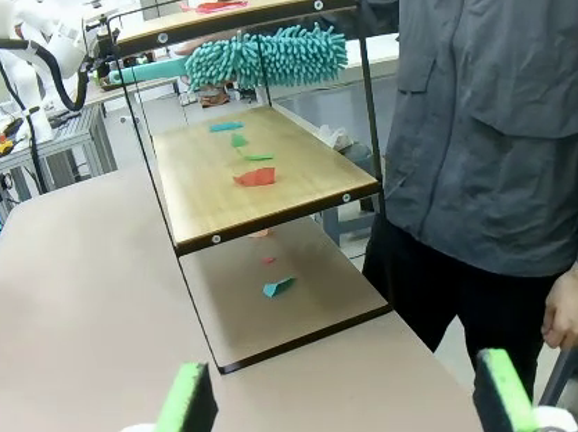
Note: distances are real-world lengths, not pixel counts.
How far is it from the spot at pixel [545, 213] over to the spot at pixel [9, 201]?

Just about 99.3 inches.

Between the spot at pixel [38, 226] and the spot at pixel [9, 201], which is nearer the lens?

The closer one is the spot at pixel [38, 226].

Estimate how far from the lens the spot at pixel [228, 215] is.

It's roughly 18.4 inches from the lens.

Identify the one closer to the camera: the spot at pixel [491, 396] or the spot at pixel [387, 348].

Looks like the spot at pixel [491, 396].

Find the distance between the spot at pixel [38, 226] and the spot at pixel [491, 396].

My estimate is 40.5 inches.

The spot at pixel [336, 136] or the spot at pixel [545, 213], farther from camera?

My answer is the spot at pixel [336, 136].

